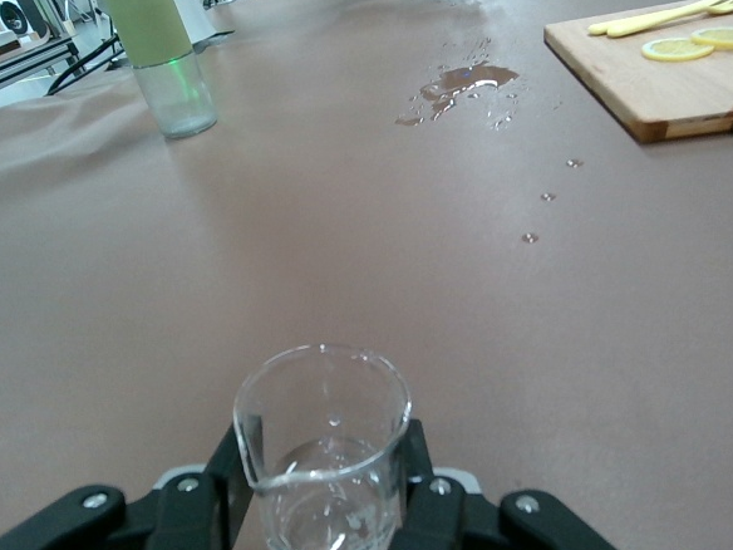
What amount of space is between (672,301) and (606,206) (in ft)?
0.30

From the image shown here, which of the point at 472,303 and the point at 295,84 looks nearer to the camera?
the point at 472,303

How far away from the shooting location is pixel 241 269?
325mm

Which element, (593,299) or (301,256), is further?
(301,256)

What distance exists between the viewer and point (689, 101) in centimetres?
36.5

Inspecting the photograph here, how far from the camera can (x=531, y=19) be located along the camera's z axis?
0.71 meters

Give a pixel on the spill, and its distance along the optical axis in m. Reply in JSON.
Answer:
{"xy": [460, 88], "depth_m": 0.526}

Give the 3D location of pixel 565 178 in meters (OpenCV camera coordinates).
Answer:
(0.140, -0.068, 0.342)

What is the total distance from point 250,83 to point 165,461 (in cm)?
61.8

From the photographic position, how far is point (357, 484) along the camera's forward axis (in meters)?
0.14

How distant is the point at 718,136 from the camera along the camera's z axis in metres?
0.35

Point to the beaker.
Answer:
(323, 461)

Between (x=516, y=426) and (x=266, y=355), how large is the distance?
128mm

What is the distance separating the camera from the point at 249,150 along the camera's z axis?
497mm

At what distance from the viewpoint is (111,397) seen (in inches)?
9.89

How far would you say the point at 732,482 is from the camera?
16.7 centimetres

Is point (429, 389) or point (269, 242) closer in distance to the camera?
point (429, 389)

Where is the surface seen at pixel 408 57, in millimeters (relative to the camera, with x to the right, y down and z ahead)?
(58, -301, 665)

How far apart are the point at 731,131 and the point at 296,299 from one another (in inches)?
13.22
